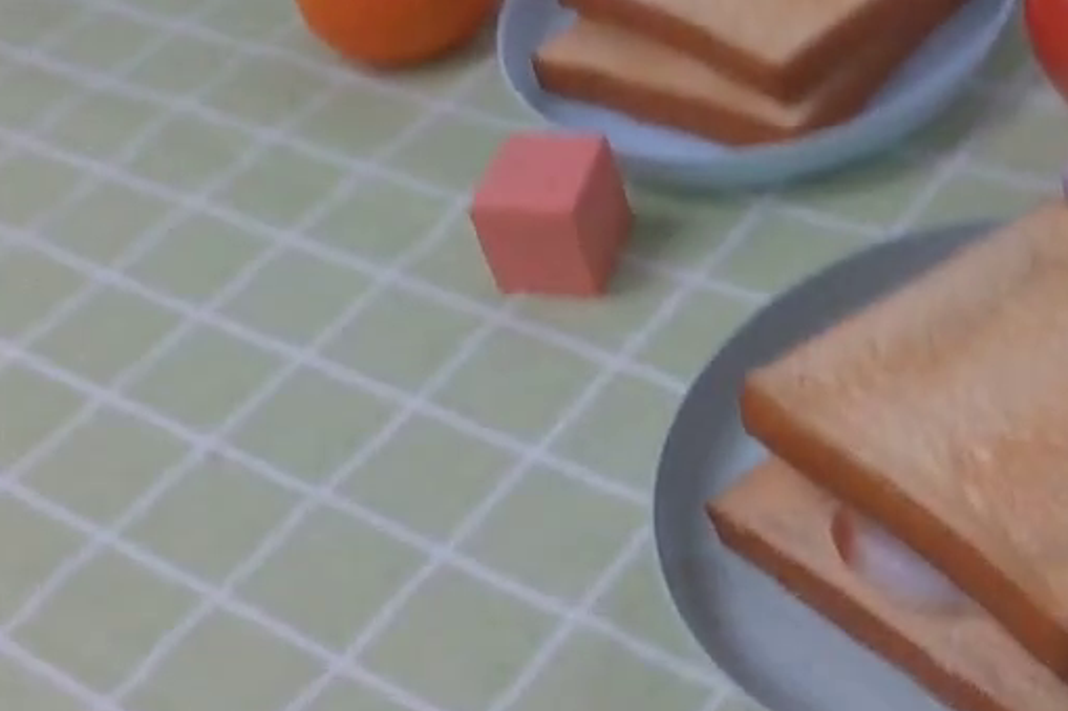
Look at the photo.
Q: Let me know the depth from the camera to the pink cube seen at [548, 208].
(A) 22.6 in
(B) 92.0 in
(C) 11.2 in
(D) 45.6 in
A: A
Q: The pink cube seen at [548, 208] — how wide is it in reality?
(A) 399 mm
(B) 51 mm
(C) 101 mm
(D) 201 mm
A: B
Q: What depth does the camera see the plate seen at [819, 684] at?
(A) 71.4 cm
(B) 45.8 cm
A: B
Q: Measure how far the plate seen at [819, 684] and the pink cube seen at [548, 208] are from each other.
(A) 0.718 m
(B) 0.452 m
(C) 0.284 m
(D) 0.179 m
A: D
